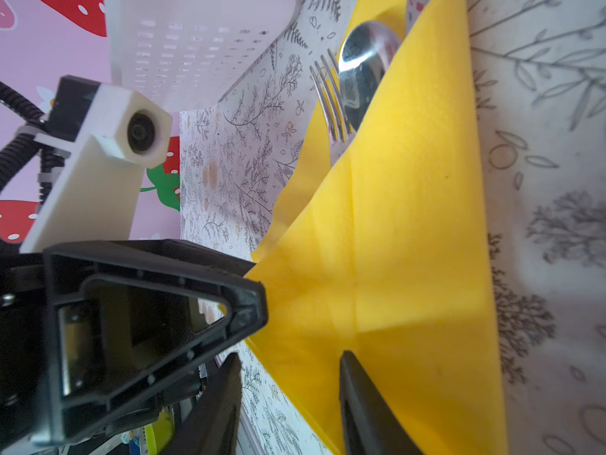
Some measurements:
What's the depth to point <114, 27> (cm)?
11.2 centimetres.
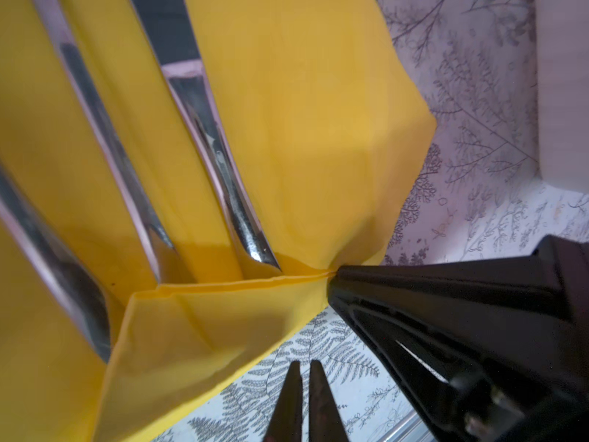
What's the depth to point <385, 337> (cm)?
10.6 centimetres.
